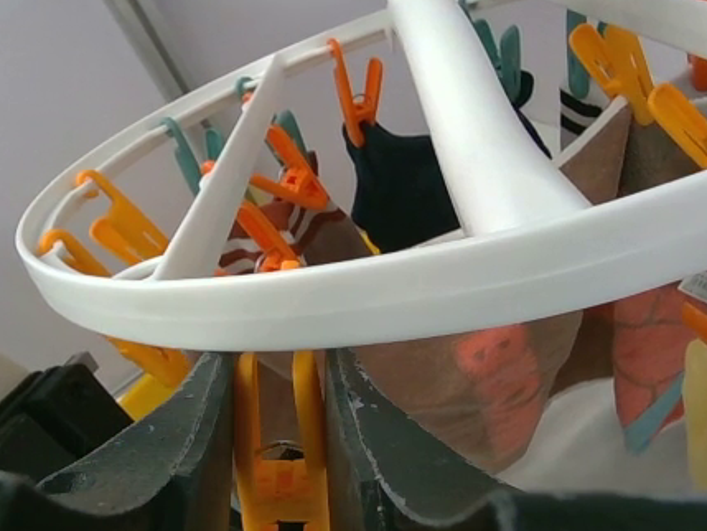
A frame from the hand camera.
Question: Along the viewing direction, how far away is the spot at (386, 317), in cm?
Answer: About 11.7 centimeters.

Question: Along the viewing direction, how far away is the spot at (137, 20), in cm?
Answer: About 64.4 centimeters.

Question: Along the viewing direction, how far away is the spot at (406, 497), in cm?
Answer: About 7.1 centimeters.

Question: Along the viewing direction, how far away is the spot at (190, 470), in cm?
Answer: About 7.7 centimeters.

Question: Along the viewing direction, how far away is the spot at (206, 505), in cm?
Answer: About 8.7 centimeters.

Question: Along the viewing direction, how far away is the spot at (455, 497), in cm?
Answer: About 7.2 centimeters.

